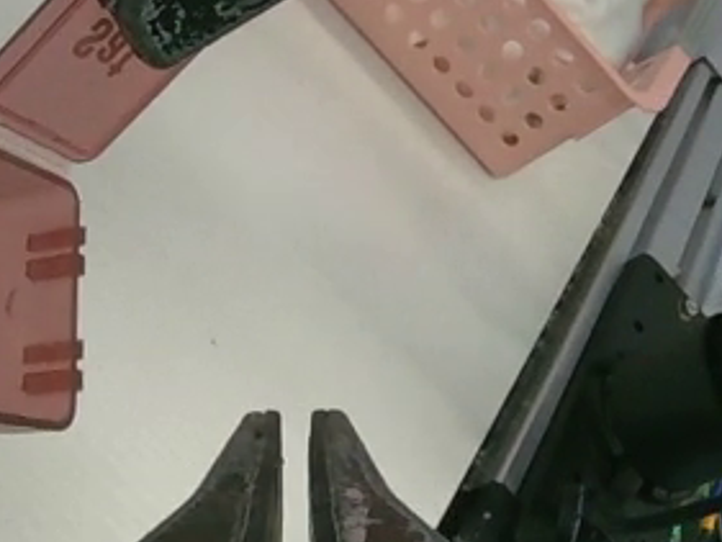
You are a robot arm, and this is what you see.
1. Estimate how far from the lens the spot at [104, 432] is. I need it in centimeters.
29.9 centimeters
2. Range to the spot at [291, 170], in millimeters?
396 millimeters
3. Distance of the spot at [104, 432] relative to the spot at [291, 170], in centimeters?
14.1 centimeters
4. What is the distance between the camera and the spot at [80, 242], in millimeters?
144 millimeters
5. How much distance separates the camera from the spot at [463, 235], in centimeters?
44.5 centimeters
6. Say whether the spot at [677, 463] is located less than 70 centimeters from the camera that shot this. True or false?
true
